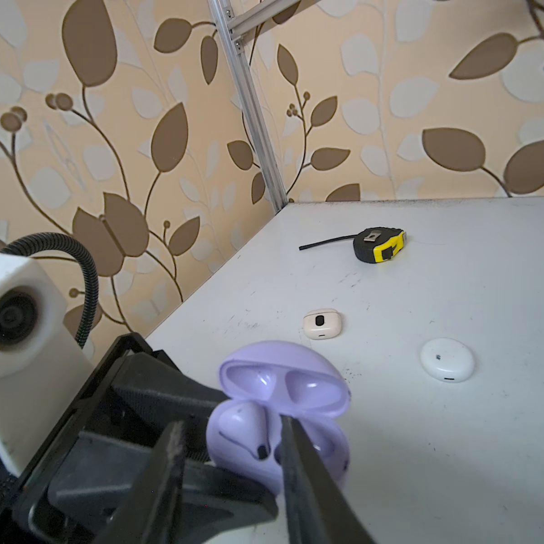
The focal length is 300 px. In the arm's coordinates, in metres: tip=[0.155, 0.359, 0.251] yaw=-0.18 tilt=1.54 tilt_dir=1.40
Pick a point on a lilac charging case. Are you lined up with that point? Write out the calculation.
Lilac charging case: pixel (278, 375)
Going straight down, the gripper lands at: (255, 478)
Error right in the image ≈ 0.018 m
Error up in the image ≈ 0.019 m
Image right, in the arm's axes = (cos(yaw), sin(yaw)) = (cos(-0.18), sin(-0.18)) = (0.984, -0.179)
Image up, in the arm's axes = (-sin(yaw), cos(yaw)) = (0.179, 0.984)
Move = error right · image right + error up · image up = 0.018 · (0.984, -0.179) + 0.019 · (0.179, 0.984) = (0.021, 0.015) m
New position = tip + move = (0.155, 0.359) + (0.021, 0.015) = (0.176, 0.374) m
Length of the move = √(0.021² + 0.015²) = 0.026 m
Lined up (within 0.02 m)? 0.026 ≥ 0.02, so no
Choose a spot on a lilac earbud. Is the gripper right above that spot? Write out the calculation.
Lilac earbud: pixel (244, 418)
Going straight down, the gripper lands at: (255, 478)
Error right in the image ≈ 0.003 m
Error up in the image ≈ 0.009 m
Image right, in the arm's axes = (cos(yaw), sin(yaw)) = (cos(-0.18), sin(-0.18)) = (0.984, -0.179)
Image up, in the arm's axes = (-sin(yaw), cos(yaw)) = (0.179, 0.984)
Move = error right · image right + error up · image up = 0.003 · (0.984, -0.179) + 0.009 · (0.179, 0.984) = (0.005, 0.008) m
New position = tip + move = (0.155, 0.359) + (0.005, 0.008) = (0.160, 0.367) m
Length of the move = √(0.005² + 0.008²) = 0.009 m
Lined up (within 0.02 m)? 0.009 < 0.02, so yes
